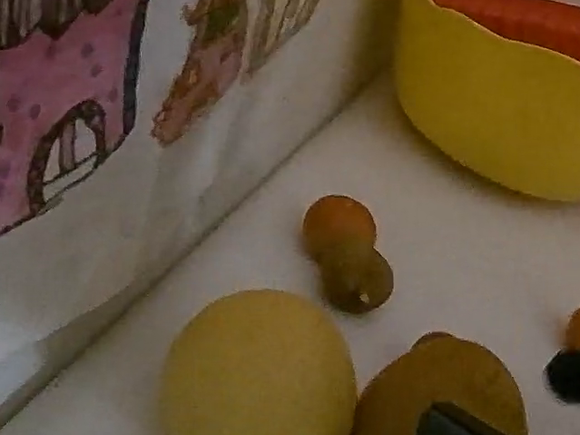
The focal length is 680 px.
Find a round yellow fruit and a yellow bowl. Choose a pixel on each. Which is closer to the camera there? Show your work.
Round yellow fruit: pixel (260, 390), depth: about 16.8 cm
Yellow bowl: pixel (533, 120), depth: about 31.1 cm
Depths: 16.8 < 31.1
Answer: round yellow fruit
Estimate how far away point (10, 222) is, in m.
0.14
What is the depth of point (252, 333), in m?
0.18
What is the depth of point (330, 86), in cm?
36.1
